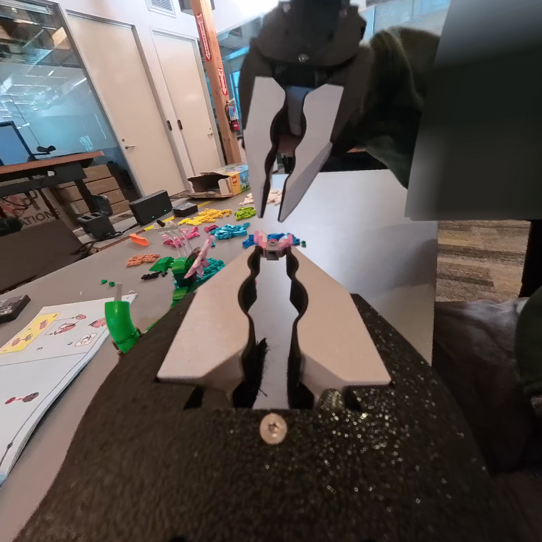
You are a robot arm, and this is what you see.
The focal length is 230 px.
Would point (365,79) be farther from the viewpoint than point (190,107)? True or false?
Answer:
false
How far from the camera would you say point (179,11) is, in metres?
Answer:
about 3.83 m
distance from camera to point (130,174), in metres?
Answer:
about 3.69 m
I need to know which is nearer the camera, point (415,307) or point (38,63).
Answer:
point (415,307)
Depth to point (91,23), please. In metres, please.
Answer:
about 2.98 m
